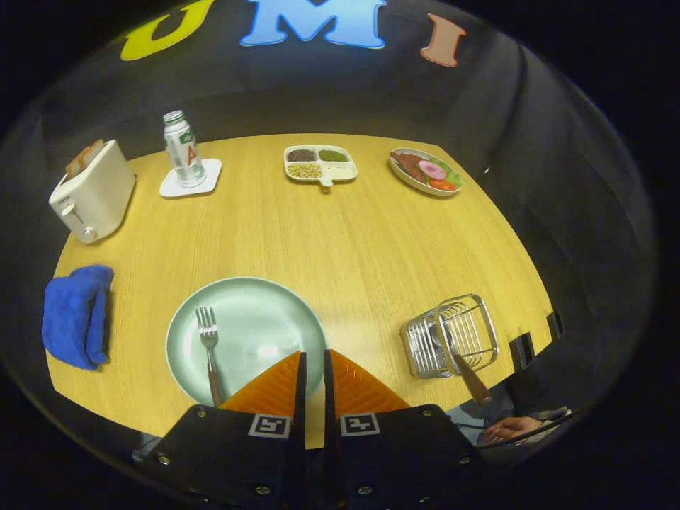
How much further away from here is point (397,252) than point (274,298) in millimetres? 110
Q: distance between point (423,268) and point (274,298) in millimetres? 261
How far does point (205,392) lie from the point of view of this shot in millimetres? 196
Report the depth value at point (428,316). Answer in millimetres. 285
